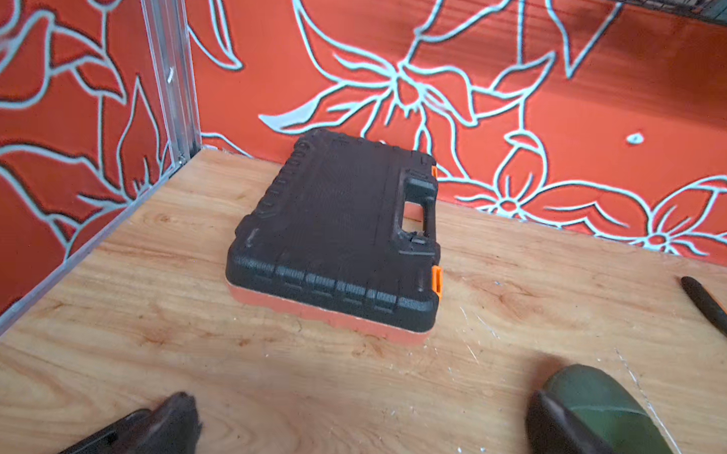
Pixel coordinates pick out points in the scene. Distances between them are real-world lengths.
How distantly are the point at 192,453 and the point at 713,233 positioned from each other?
70.9 cm

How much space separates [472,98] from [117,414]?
1.551ft

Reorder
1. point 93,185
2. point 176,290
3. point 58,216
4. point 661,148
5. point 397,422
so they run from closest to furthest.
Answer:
point 397,422 < point 176,290 < point 58,216 < point 93,185 < point 661,148

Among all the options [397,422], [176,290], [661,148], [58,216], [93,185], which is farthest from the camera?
[661,148]

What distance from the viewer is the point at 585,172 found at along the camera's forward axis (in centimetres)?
48.4

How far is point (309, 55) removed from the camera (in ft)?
1.443

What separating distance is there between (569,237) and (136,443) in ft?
1.780

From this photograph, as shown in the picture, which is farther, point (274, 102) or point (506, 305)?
point (274, 102)

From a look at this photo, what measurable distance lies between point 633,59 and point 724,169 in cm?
21.1

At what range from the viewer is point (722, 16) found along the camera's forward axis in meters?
0.258

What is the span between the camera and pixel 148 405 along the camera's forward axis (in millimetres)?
244

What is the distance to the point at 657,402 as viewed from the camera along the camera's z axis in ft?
1.034

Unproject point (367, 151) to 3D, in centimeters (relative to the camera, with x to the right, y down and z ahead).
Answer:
(0.6, -9.7, 45.7)

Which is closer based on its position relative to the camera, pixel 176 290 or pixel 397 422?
pixel 397 422

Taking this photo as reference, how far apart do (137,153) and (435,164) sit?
0.399m

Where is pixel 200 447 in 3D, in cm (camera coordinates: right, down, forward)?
(-11.0, 13.9, 23.1)

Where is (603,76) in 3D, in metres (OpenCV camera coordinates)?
(0.296, -0.174, 0.415)

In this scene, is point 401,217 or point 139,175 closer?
point 401,217

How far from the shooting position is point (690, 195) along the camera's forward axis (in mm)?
485

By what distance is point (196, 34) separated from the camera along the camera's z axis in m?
0.441

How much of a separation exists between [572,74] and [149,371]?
531 millimetres

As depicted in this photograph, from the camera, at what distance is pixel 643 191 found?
1.605 feet

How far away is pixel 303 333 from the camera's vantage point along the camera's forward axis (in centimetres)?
30.7
